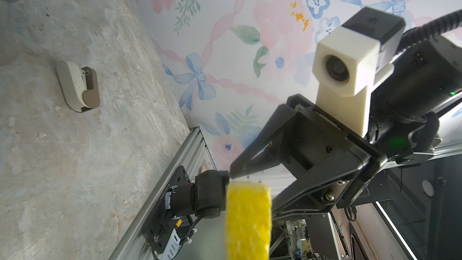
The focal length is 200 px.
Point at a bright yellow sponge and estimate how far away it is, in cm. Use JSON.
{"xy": [248, 197], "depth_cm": 7.3}
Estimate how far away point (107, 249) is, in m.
0.30
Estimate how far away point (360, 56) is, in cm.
11.7
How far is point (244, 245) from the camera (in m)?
0.07
